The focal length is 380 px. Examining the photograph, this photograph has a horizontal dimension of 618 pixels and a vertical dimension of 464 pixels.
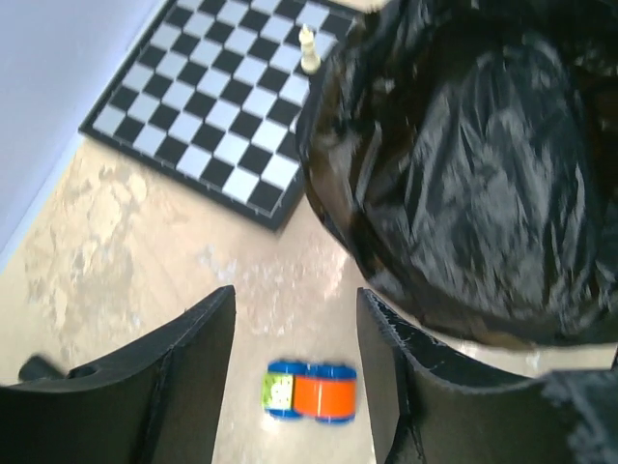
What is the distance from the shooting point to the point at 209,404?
11.2 centimetres

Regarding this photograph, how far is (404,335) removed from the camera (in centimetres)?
9.6

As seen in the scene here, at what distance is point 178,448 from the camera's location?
8.6 cm

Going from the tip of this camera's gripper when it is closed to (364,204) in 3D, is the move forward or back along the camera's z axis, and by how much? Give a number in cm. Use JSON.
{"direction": "forward", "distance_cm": 4.1}

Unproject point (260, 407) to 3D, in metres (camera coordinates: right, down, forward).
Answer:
(-0.061, 0.190, 0.413)

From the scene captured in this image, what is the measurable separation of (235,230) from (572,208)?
14.43 inches

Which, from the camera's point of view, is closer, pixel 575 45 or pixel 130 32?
pixel 575 45

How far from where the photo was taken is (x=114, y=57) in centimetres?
54.4

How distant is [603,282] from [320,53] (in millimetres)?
428

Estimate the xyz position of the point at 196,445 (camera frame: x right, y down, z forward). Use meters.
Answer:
(-0.032, 0.056, 0.099)

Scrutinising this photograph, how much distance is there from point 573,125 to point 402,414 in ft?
0.561

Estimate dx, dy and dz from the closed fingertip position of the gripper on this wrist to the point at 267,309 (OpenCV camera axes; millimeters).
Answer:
(-47, 62, 290)

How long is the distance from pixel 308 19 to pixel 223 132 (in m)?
0.194

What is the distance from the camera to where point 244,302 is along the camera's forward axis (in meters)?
0.443

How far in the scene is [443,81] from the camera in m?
0.194

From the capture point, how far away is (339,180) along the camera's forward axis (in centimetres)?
19.1

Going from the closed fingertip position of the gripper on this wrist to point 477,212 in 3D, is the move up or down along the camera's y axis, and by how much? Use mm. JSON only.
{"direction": "up", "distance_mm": 35}

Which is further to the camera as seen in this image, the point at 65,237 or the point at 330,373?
the point at 65,237

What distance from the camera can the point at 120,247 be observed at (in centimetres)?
47.8

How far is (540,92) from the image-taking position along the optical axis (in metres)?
0.181

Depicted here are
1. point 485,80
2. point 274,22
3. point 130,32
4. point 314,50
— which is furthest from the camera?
point 130,32

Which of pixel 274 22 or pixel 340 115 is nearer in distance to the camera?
pixel 340 115

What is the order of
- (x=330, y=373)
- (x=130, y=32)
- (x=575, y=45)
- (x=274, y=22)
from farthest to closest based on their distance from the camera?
(x=130, y=32) → (x=274, y=22) → (x=330, y=373) → (x=575, y=45)

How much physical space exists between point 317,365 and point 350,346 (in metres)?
0.044

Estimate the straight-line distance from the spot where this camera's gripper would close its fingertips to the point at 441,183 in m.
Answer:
0.092

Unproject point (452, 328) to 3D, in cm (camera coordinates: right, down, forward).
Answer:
(7.3, 4.9, 20.0)

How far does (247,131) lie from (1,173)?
0.326 meters
